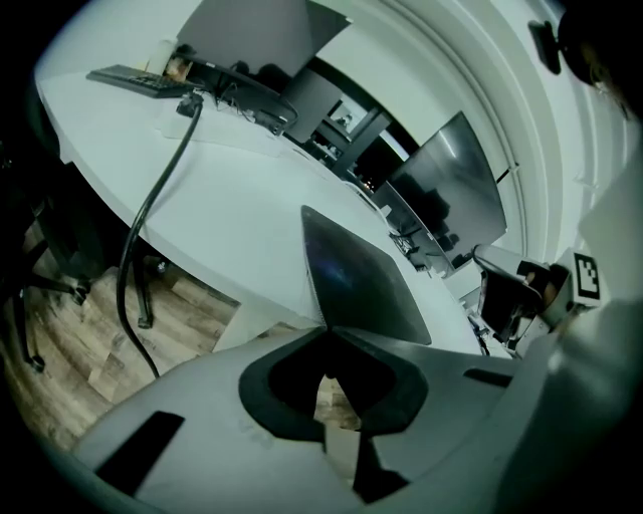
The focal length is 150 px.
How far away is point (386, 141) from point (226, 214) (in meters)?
0.94

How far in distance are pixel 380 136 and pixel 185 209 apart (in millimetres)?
961

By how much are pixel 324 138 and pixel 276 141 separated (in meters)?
0.67

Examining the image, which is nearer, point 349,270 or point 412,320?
point 349,270

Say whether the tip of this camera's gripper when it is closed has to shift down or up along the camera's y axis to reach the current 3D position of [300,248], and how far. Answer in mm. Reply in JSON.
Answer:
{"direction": "up", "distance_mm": 60}

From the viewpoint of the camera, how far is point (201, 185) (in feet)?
0.37

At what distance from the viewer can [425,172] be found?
1.281 feet

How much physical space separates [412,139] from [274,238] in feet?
3.12

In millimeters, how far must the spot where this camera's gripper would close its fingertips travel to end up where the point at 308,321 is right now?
19

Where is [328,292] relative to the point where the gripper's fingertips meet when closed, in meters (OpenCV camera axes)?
(-0.004, -0.018, 0.031)

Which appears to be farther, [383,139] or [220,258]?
[383,139]

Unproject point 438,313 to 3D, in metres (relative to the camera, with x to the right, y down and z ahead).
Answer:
(0.336, 0.171, 0.364)

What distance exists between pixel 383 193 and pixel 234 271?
2.042ft

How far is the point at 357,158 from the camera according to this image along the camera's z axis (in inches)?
29.48

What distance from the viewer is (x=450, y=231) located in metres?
0.51

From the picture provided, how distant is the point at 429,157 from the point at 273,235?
20.24 inches

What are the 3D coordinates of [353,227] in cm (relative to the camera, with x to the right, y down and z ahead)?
(5.8, -5.6, 29.4)

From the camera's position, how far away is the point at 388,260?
0.31 meters

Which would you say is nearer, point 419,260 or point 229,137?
point 229,137

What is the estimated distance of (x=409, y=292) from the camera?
0.901 feet

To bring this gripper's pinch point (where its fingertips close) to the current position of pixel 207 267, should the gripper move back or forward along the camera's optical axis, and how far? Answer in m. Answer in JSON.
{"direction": "back", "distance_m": 0.027}

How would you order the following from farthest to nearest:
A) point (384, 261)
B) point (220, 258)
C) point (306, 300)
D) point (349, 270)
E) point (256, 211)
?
point (384, 261) → point (349, 270) → point (256, 211) → point (306, 300) → point (220, 258)

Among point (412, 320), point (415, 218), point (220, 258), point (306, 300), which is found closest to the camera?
point (220, 258)

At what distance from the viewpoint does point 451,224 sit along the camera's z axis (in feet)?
1.60

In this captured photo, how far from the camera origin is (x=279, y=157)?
0.952 feet

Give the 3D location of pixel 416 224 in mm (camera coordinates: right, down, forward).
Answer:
(417, -140, 612)

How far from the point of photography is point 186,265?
0.267 ft
